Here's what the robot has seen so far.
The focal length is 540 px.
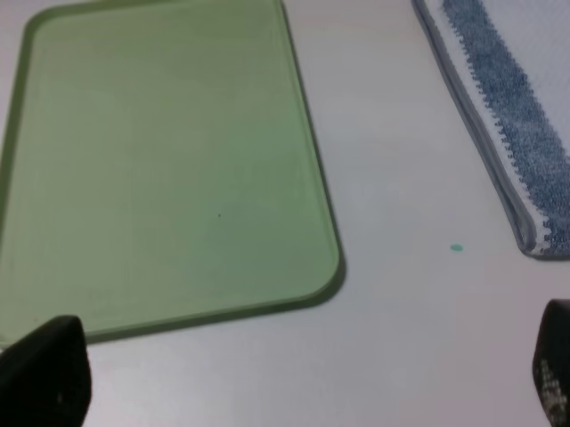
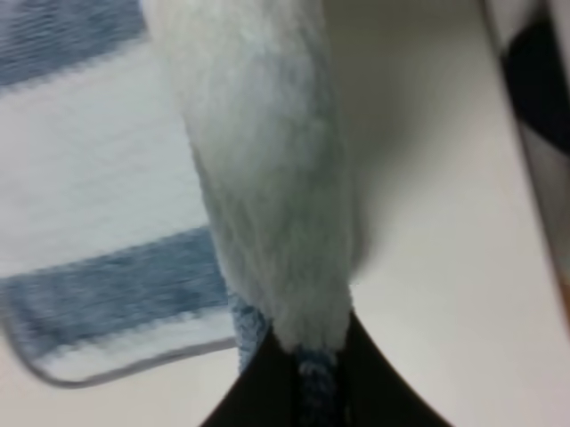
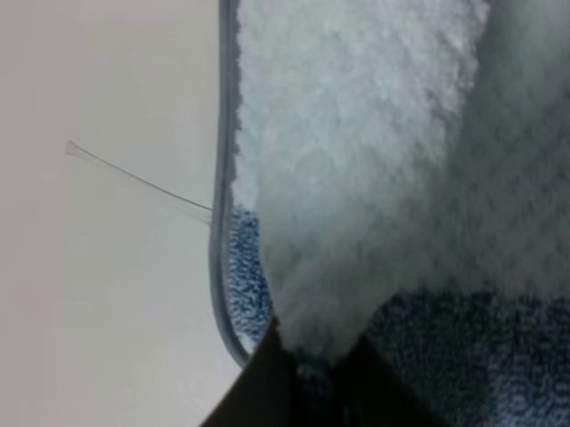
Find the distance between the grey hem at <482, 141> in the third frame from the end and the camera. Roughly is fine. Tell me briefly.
About 455 mm from the camera.
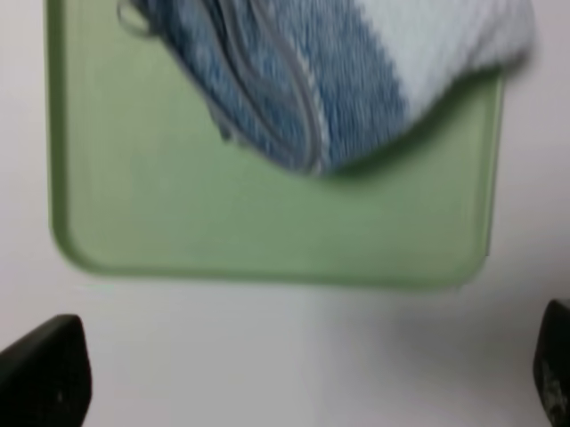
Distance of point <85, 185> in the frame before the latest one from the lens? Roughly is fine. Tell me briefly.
235 mm.
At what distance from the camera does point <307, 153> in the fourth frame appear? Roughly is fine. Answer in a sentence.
I'd estimate 280 mm.
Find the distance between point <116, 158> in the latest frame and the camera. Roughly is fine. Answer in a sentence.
It's roughly 345 mm from the lens.
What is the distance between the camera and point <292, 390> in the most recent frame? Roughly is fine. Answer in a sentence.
The depth is 355 mm.
